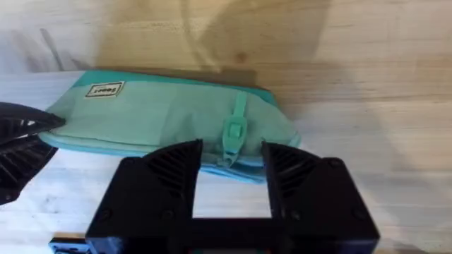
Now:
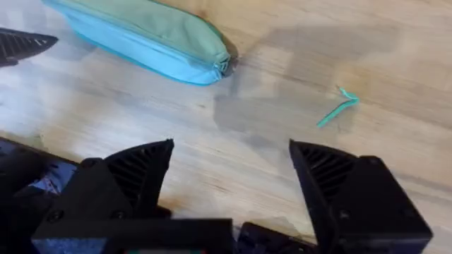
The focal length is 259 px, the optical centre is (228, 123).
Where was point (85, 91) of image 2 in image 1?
hidden
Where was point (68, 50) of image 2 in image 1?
hidden
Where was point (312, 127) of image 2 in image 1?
[431, 146]
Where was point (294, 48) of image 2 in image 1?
[388, 59]
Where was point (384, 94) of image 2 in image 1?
out of view
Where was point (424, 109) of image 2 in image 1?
out of view
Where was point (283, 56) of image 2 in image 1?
[374, 75]
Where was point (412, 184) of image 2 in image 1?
out of view
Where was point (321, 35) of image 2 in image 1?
[431, 29]
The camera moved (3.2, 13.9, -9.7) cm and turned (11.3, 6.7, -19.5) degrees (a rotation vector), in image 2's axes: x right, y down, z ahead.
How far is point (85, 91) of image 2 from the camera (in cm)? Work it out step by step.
In image 1: hidden, so can't triangulate
Estimated depth: about 41.4 cm
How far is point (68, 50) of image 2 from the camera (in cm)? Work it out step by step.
In image 1: hidden, so can't triangulate
Estimated depth: about 39.9 cm
